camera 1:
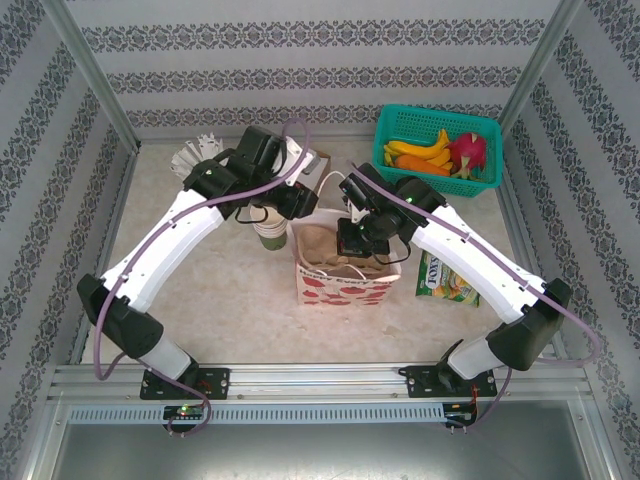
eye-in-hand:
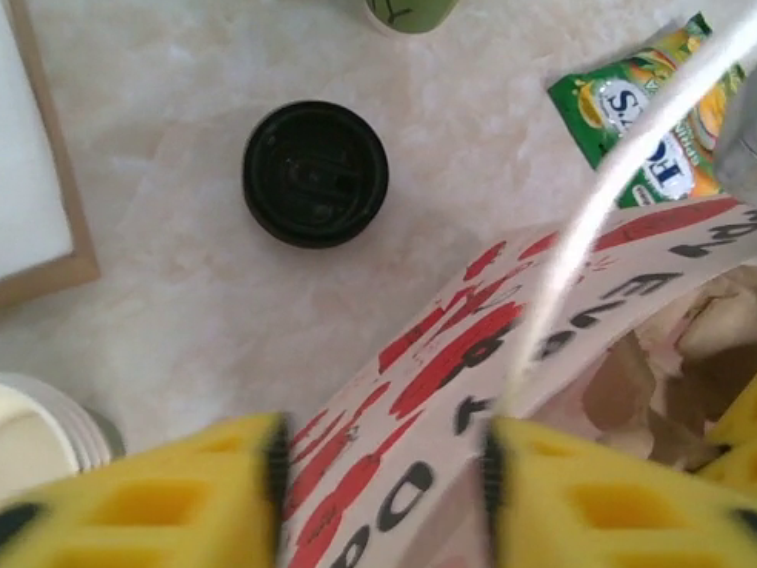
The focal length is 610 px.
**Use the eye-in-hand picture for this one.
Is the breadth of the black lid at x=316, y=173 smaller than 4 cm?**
no

